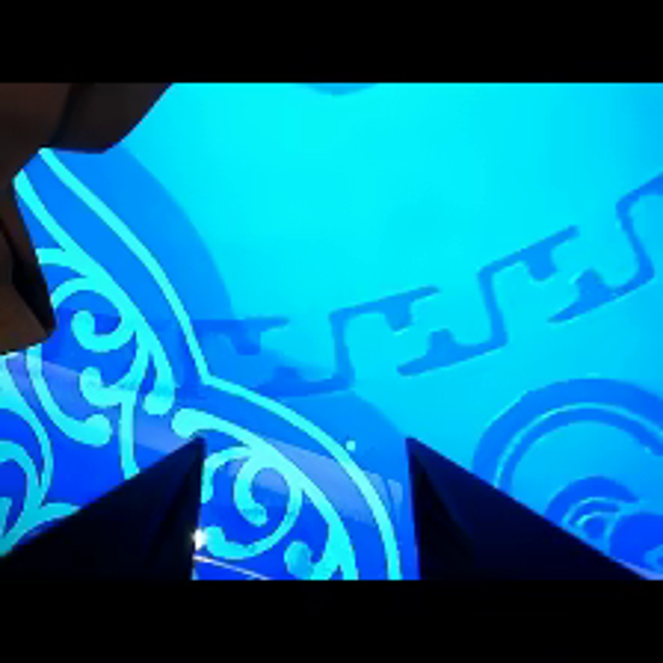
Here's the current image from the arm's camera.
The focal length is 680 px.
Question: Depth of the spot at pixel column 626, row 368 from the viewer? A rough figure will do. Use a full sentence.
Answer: Measured from the camera, the spot at pixel column 626, row 368 is 0.27 metres away.

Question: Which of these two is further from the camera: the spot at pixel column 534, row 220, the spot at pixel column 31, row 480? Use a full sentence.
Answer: When the spot at pixel column 534, row 220 and the spot at pixel column 31, row 480 are compared by camera distance, the farther is the spot at pixel column 31, row 480.

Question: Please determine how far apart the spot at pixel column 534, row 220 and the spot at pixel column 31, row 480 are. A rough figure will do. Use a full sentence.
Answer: The spot at pixel column 31, row 480 lies at a distance from the spot at pixel column 534, row 220 of about 0.25 metres.

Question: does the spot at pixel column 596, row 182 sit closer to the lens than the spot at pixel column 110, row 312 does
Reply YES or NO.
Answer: YES

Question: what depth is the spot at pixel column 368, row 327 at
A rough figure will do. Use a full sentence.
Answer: The camera sees the spot at pixel column 368, row 327 at a depth of 0.28 metres.

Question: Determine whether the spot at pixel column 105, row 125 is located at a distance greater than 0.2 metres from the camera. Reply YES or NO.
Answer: YES

